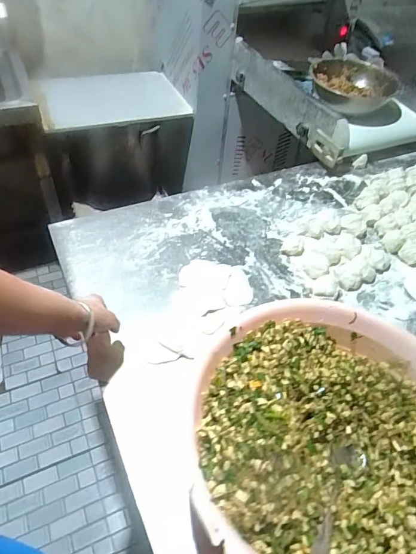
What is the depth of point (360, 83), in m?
1.012
